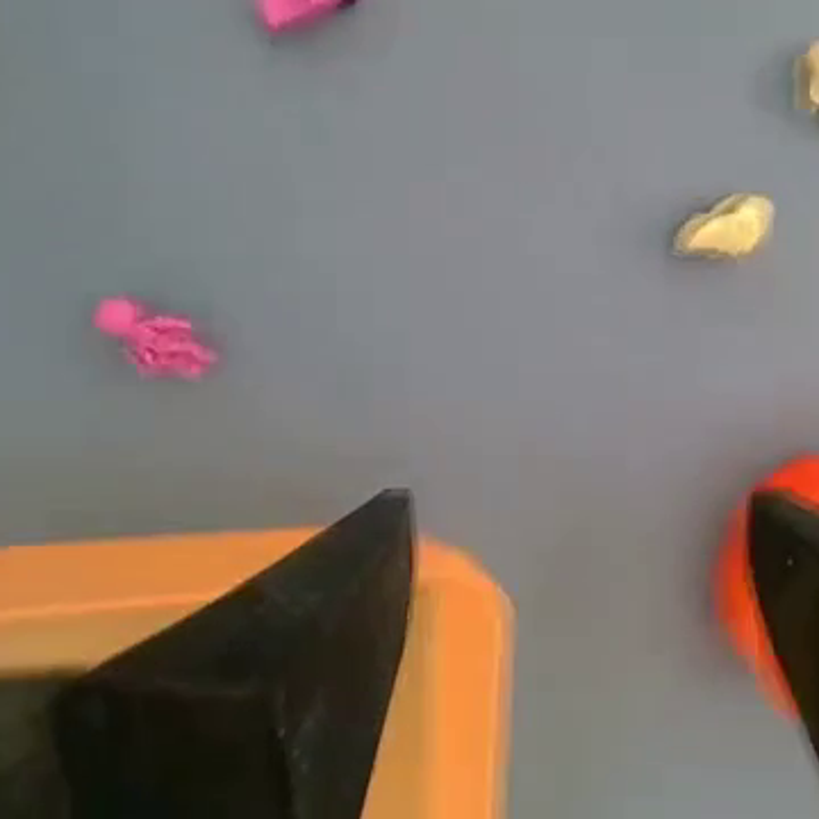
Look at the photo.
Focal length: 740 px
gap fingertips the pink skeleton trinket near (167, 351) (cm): 17.0
